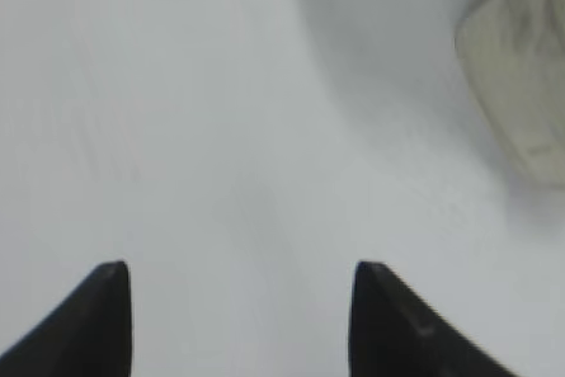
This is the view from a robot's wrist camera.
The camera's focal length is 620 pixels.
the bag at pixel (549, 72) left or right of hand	right
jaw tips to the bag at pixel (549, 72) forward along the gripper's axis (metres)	0.200
